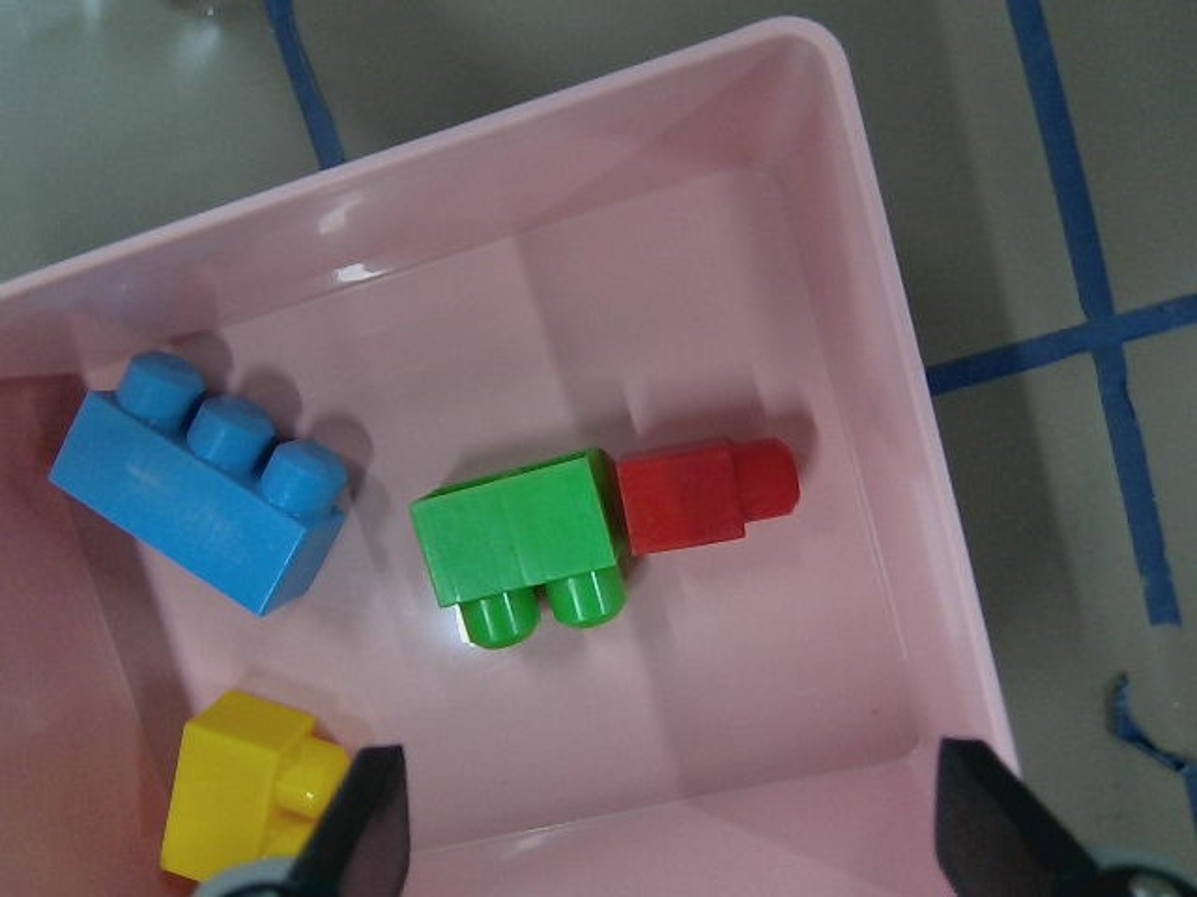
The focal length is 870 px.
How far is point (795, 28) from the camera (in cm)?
19.5
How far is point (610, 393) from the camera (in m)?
0.315
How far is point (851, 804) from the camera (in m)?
0.299
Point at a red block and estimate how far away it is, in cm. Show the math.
Pixel: (687, 496)
Edges: (624, 506), (797, 477)
Apparent size = sqrt((797 - 624)**2 + (506 - 477)**2) = 175 px
Real size ~ 5.8 cm
Depth = focal length * real size / apparent size = 870 * 5.8 / 175 = 28.8 cm
